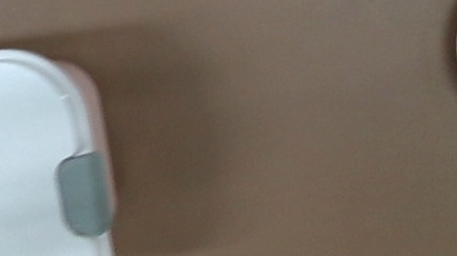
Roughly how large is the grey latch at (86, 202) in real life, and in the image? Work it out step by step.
True span ≈ 6.5 cm
Opposite edges: (78, 156), (92, 235)
Span in the image = √((92 − 78)² + (235 − 156)²) = 80 px
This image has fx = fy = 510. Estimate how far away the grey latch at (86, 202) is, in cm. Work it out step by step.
Depth = focal length × true span / span in the image = 510 × 6.5 / 80 = 41.4 cm
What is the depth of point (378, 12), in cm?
48.8
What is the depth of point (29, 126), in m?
0.394
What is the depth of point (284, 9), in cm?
49.8
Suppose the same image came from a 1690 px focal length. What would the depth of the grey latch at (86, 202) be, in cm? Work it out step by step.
Depth = focal length × true span / span in the image = 1690 × 6.5 / 80 = 137.3 cm
